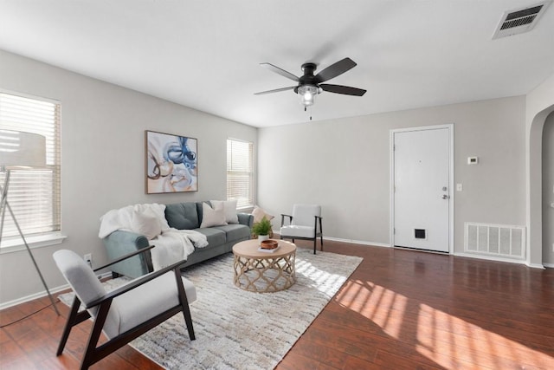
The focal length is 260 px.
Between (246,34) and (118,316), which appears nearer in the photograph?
(118,316)

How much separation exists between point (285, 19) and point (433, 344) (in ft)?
9.27

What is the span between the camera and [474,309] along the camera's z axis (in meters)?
2.56

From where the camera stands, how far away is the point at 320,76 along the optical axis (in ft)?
8.55

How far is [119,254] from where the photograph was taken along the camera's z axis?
9.96ft

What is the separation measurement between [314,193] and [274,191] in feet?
3.29

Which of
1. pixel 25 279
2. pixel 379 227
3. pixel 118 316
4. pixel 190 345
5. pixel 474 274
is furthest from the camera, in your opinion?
pixel 379 227

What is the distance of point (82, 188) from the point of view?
3162mm

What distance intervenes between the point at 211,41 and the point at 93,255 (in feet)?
9.65

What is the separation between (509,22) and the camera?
2.08 meters

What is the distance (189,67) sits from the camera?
116 inches

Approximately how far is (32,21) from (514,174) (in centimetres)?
608

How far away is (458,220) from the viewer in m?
4.34

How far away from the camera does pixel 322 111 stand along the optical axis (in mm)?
4793

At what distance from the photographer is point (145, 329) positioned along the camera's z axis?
5.92ft

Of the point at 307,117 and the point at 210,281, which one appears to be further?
the point at 307,117

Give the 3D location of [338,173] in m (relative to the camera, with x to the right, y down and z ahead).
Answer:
(1.28, -0.23, 5.34)

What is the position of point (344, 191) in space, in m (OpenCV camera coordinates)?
(1.37, 0.14, 5.29)

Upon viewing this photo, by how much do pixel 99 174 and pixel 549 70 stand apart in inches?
221

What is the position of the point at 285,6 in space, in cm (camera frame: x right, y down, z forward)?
(6, -132, 192)

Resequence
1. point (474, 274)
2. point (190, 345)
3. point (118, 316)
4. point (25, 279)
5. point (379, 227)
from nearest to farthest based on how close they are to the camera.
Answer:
point (118, 316) < point (190, 345) < point (25, 279) < point (474, 274) < point (379, 227)

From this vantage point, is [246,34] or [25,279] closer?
[246,34]

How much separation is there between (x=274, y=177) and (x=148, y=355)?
179 inches
